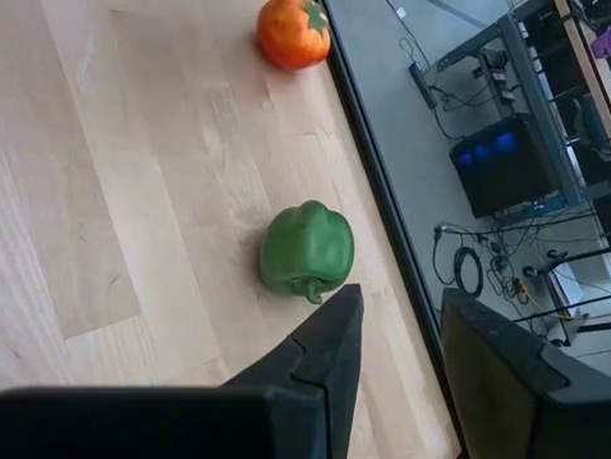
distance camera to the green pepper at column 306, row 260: 336 mm
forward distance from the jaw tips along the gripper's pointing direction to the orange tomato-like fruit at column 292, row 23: 379 mm
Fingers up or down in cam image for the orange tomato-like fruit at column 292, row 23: Up
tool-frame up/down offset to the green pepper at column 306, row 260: Down: 85 mm
